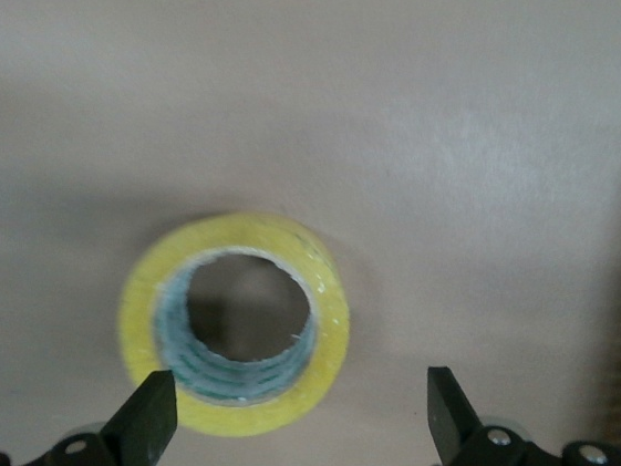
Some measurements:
the tape at pixel 228,399 gripper-relative location: 40 millimetres left; 37 millimetres down; 49 millimetres forward.
